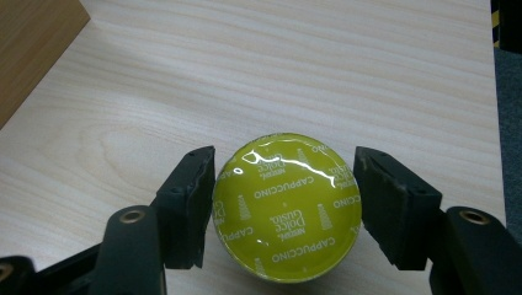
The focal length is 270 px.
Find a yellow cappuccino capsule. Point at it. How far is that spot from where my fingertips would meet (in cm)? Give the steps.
Where the fingertips would meet: at (281, 162), depth ≈ 11.2 cm
Yellow cappuccino capsule: at (287, 213), depth ≈ 7.9 cm
Ahead = object depth − fingertip depth = 7.9 − 11.2 = -3.3 cm
Right of the fingertips ≈ -0.1 cm
Down from the fingertips ≈ 1.3 cm
Straight-line distance = √(ahead² + right² + down²) = √((-3.3)² + (-0.1)² + 1.3²) = 3.5 cm
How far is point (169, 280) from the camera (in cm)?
11.6
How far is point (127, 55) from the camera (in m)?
0.174
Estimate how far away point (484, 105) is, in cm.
15.9
